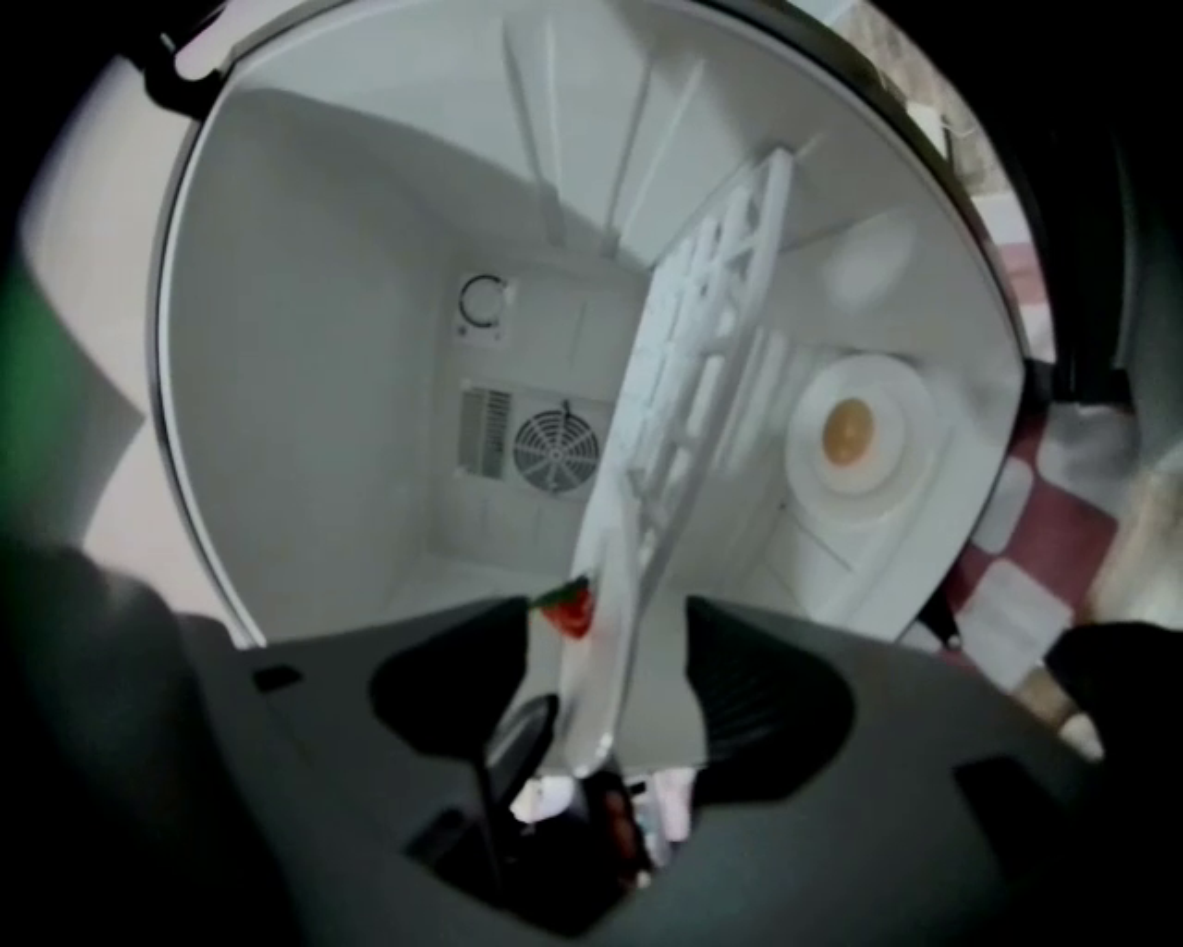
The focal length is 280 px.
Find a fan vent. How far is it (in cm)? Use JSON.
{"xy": [555, 448], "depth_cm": 25.3}
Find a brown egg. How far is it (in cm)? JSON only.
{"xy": [853, 441], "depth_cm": 17.7}
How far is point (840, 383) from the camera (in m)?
0.19
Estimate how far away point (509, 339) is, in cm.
22.1
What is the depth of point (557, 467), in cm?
26.0
